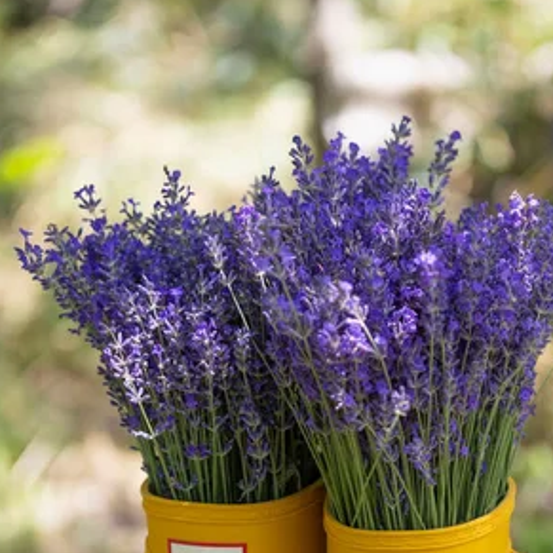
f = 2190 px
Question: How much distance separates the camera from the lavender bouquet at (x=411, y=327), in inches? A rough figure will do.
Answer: 41 in from the camera.

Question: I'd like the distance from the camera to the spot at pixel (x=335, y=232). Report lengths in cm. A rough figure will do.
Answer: Around 109 cm.

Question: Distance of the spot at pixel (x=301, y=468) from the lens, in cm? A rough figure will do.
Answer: 118 cm, roughly.

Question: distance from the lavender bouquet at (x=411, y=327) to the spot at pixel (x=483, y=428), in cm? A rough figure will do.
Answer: Around 8 cm.

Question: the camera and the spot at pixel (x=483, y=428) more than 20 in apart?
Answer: Yep.

